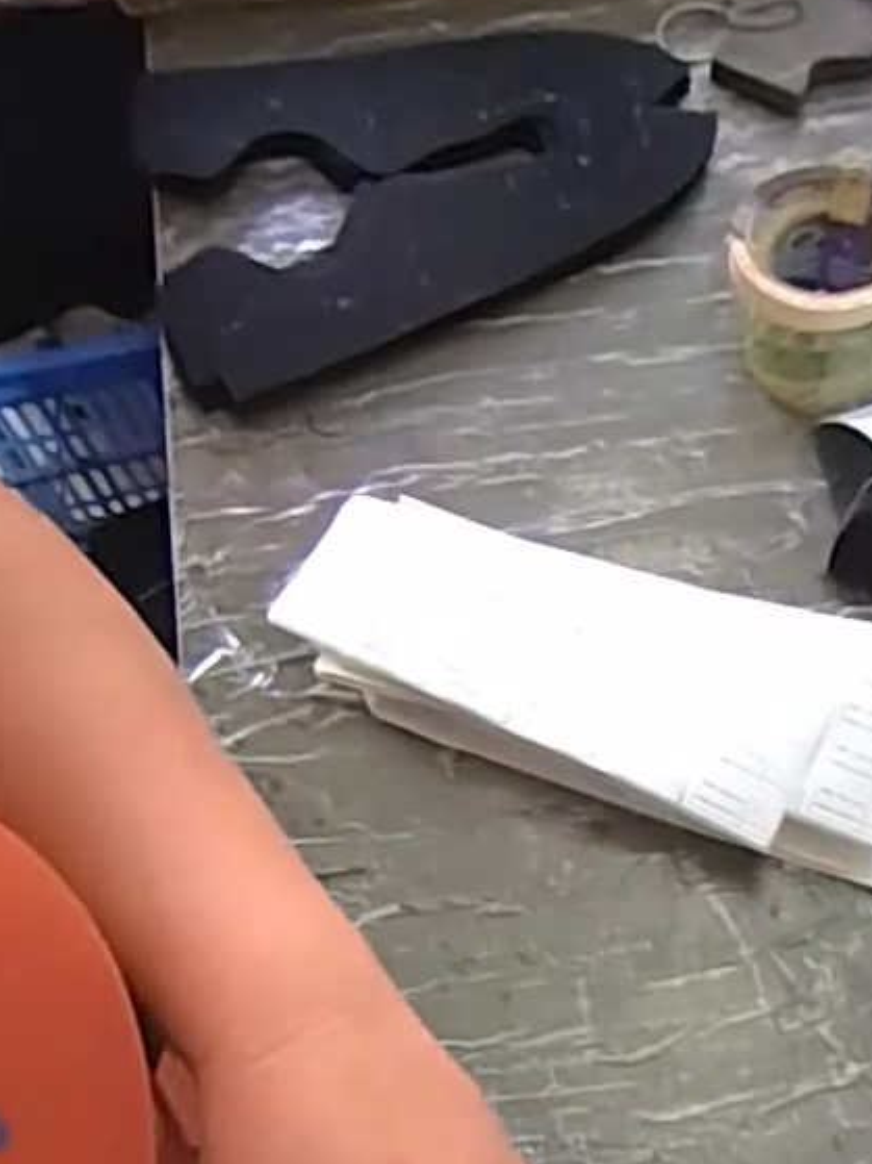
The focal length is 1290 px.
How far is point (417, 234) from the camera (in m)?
0.741
